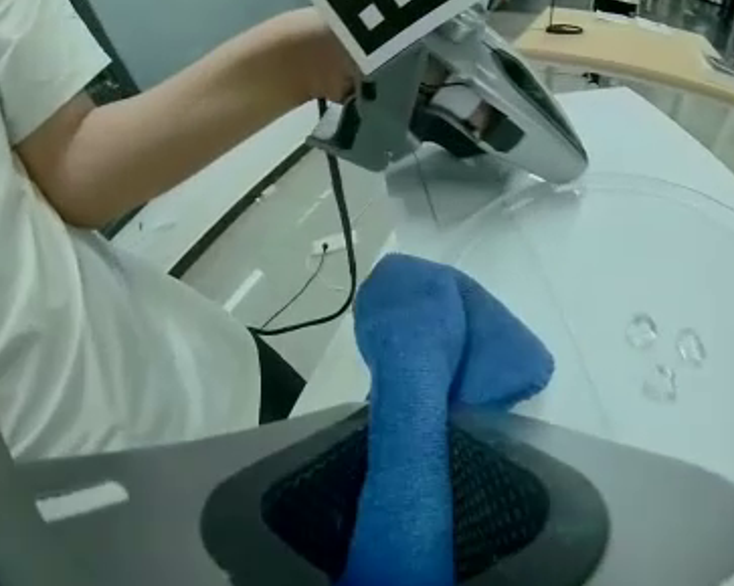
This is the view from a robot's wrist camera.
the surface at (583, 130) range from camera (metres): 0.200
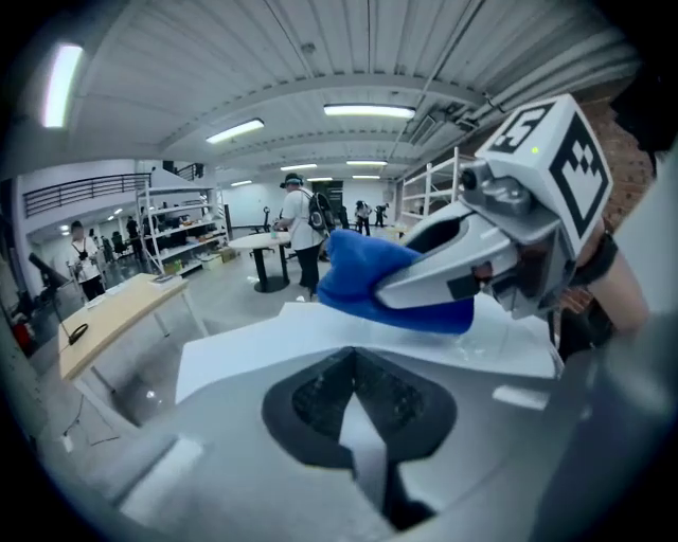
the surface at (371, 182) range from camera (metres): 4.993
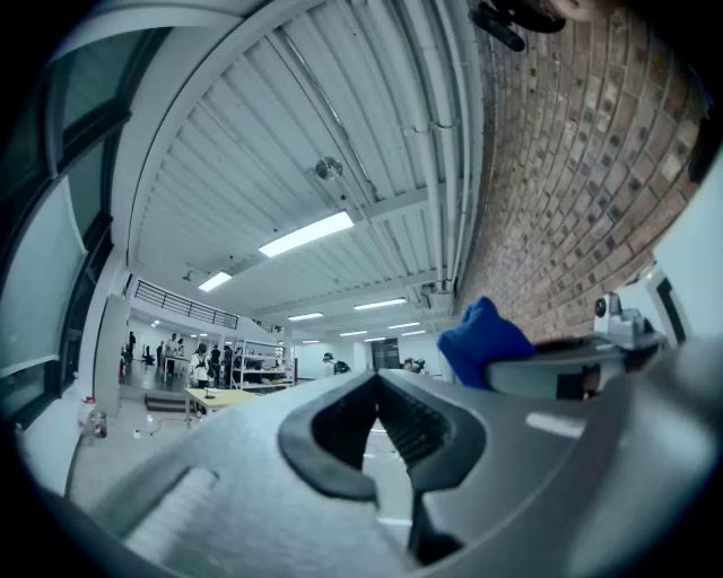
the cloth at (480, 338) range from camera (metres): 0.115
